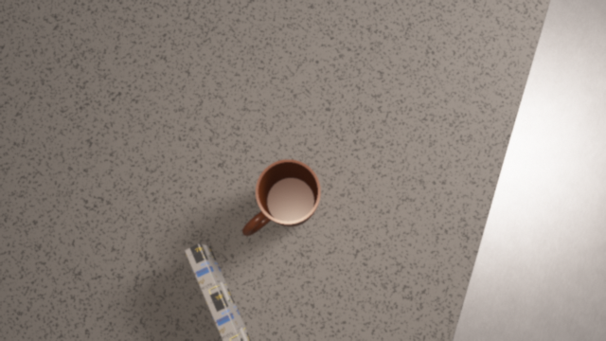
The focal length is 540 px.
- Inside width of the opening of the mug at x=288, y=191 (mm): 67 mm
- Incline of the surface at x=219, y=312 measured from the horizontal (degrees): 0 degrees
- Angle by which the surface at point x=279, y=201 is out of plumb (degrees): 90 degrees
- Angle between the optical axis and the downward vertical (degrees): 10 degrees
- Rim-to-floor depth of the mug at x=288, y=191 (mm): 91 mm
